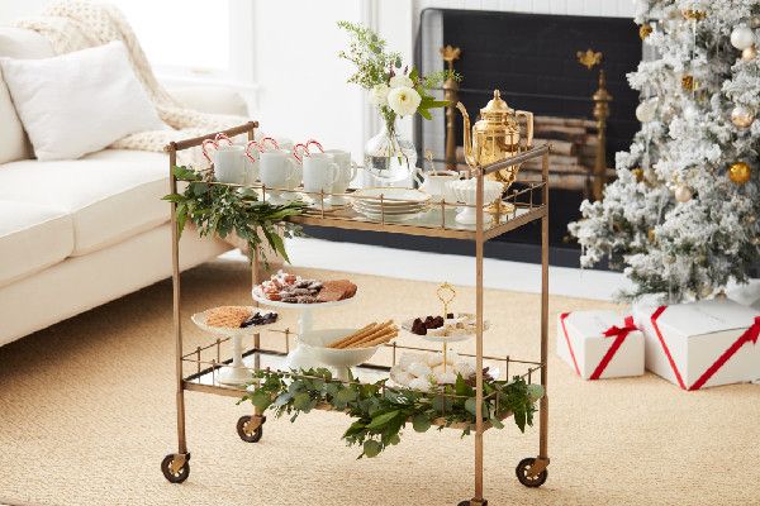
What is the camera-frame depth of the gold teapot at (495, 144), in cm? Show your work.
Edges: (494, 91), (512, 208)
Actual size parallel to the image plane ≈ 27.6 cm
Size in pixels = √((512 - 494)² + (208 - 91)²) = 118 px
Focal length ≈ 1910 px
Distance from the camera = focal length × actual size / size in pixels = 1910 × 27.6 / 118 = 446.7 cm
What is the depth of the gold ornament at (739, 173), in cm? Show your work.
Edges: (740, 161), (739, 184)
Actual size parallel to the image plane ≈ 6.7 cm
Size in pixels = √((740 - 739)² + (184 - 161)²) = 23 px
Distance from the camera = focal length × actual size / size in pixels = 1910 × 6.7 / 23 = 556.4 cm
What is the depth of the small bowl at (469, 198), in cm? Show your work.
Edges: (450, 186), (504, 186)
Actual size parallel to the image plane ≈ 11.8 cm
Size in pixels = 504 - 450 = 54 px
Distance from the camera = focal length × actual size / size in pixels = 1910 × 11.8 / 54 = 417.4 cm
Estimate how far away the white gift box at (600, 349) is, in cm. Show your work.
Edges: (556, 345), (644, 345)
Actual size parallel to the image plane ≈ 26.0 cm
Size in pixels = 644 - 556 = 88 px
Distance from the camera = focal length × actual size / size in pixels = 1910 × 26.0 / 88 = 564.3 cm
